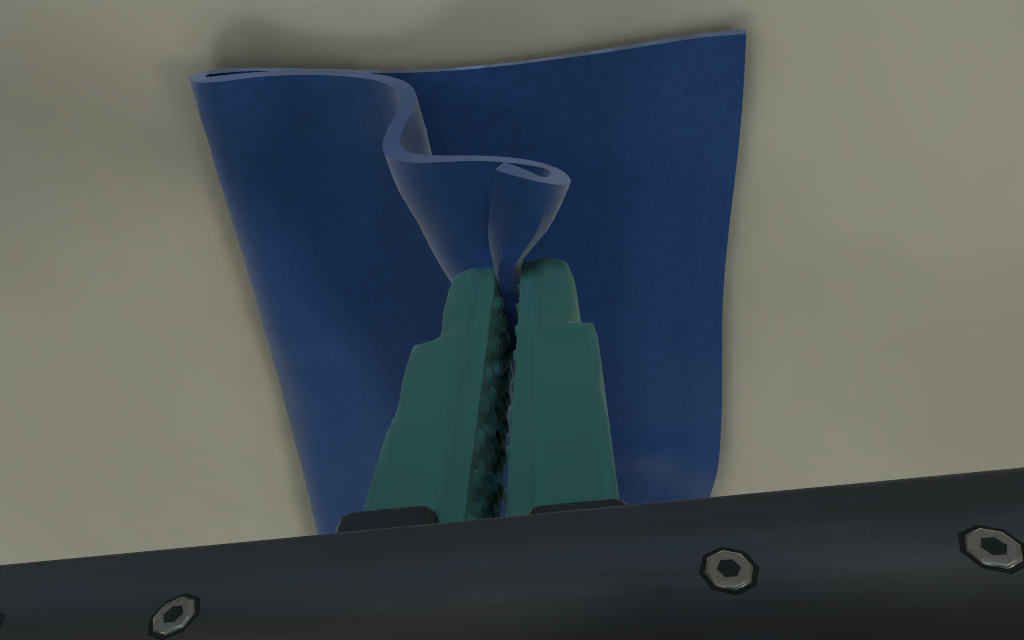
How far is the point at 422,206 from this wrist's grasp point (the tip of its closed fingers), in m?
0.032

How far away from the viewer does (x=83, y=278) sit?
0.777 ft

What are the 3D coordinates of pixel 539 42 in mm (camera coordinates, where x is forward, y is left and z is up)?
(192, -8, 79)

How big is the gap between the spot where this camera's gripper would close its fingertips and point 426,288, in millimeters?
77

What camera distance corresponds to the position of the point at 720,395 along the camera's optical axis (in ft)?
0.804

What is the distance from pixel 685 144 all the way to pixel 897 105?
0.062m

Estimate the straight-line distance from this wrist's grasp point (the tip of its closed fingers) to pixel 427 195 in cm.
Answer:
3.2

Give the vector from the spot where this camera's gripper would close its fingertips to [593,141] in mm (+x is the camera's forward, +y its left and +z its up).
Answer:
(49, -23, 49)

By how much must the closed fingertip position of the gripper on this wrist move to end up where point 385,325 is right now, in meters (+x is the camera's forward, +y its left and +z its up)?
(0.078, 0.044, -0.006)

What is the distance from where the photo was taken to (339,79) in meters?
0.188

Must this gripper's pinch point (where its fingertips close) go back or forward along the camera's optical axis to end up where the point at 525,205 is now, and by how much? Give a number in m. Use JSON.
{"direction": "back", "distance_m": 0.021}

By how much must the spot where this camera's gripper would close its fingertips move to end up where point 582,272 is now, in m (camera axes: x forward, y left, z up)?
(0.071, -0.022, 0.012)

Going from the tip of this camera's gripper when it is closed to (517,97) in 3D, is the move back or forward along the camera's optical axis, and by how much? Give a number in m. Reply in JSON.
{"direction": "forward", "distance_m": 0.042}

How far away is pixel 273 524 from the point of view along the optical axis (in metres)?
0.296

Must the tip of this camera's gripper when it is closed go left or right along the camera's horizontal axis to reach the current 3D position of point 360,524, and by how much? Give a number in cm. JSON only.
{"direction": "left", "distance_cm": 2.0}

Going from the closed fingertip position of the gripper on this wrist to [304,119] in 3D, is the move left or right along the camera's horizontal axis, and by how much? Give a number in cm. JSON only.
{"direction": "left", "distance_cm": 6.1}

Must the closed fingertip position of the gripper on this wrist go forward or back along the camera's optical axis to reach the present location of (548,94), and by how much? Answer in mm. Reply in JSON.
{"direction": "forward", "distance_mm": 41}

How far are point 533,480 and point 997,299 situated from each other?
8.43 inches

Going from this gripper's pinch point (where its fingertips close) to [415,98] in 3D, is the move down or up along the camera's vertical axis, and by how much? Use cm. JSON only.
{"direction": "up", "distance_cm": 5.3}

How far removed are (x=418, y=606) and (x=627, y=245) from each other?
0.173 metres
